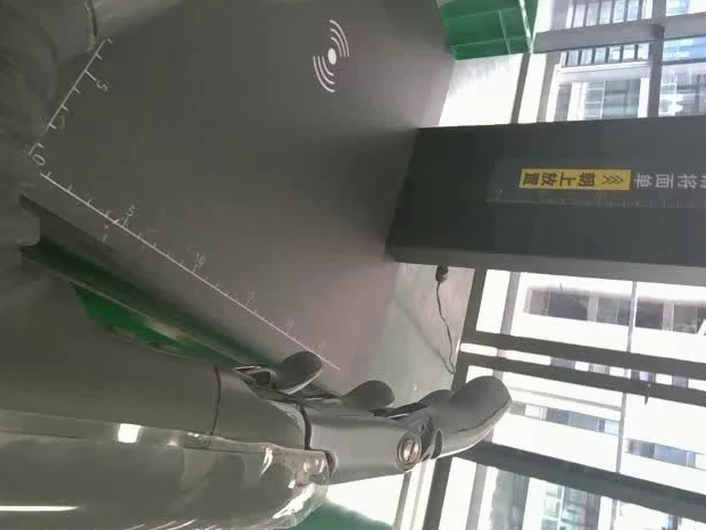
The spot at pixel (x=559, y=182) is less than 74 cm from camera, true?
Yes
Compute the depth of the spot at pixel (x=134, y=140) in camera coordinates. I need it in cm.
Roughly 24.6 cm
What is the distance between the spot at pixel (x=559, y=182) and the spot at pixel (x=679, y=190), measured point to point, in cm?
Roughly 9.7 cm
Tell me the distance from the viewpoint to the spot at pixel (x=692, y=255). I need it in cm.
Roughly 37.4 cm
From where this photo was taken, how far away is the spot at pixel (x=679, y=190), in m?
Roughly 0.400 m
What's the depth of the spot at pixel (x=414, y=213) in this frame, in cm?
Roughly 50.4 cm
